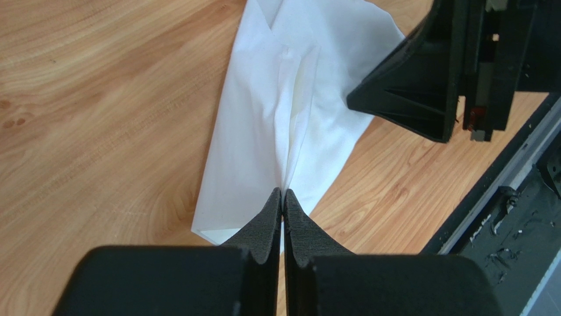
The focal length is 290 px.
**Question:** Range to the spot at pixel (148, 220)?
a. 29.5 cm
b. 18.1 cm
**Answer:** b. 18.1 cm

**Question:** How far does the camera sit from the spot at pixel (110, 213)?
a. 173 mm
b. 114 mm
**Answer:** a. 173 mm

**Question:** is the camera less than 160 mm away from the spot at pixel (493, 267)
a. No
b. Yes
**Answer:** a. No

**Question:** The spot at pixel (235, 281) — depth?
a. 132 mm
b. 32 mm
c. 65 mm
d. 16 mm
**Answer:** b. 32 mm

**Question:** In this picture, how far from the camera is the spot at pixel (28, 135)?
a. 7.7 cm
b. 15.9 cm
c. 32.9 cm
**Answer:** b. 15.9 cm

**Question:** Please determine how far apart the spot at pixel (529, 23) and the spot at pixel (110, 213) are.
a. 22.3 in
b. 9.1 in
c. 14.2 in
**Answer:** b. 9.1 in

